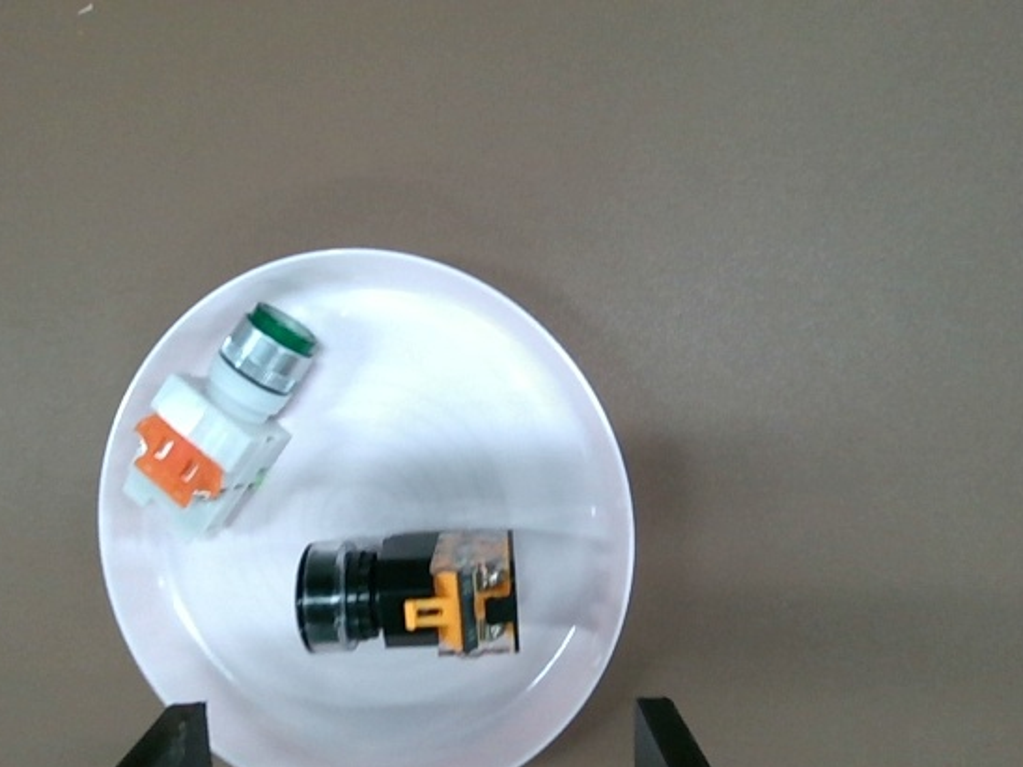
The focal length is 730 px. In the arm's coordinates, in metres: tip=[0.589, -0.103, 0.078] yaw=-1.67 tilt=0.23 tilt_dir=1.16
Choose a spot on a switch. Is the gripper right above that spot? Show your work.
Switch: at (407, 594)
Spot straight below the gripper: (467, 644)
Offset right in the picture ≈ -0.018 m
Offset up in the picture ≈ 0.014 m
Picture right, in the arm's axes = (cos(yaw), sin(yaw)) = (cos(-1.67), sin(-1.67)) = (-0.099, -0.995)
Picture up, in the arm's axes = (-sin(yaw), cos(yaw)) = (0.995, -0.099)
Move = offset right × picture right + offset up × picture up = -0.018 × (-0.099, -0.995) + 0.014 × (0.995, -0.099) = (0.016, 0.017) m
Target = tip + move = (0.589, -0.103) + (0.016, 0.017) = (0.605, -0.086) m
Distance to move = √(0.016² + 0.017²) = 0.023 m
Lined up (within 0.02 m)? 0.023 ≥ 0.02, so no
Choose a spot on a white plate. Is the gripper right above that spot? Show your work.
White plate: at (372, 439)
Spot straight below the gripper: (467, 644)
Offset right in the picture ≈ -0.040 m
Offset up in the picture ≈ 0.059 m
Picture right, in the arm's axes = (cos(yaw), sin(yaw)) = (cos(-1.67), sin(-1.67)) = (-0.099, -0.995)
Picture up, in the arm's axes = (-sin(yaw), cos(yaw)) = (0.995, -0.099)
Move = offset right × picture right + offset up × picture up = -0.040 × (-0.099, -0.995) + 0.059 × (0.995, -0.099) = (0.063, 0.034) m
Target = tip + move = (0.589, -0.103) + (0.063, 0.034) = (0.652, -0.069) m
Distance to move = √(0.063² + 0.034²) = 0.072 m
Lined up (within 0.02 m)? 0.072 ≥ 0.02, so no
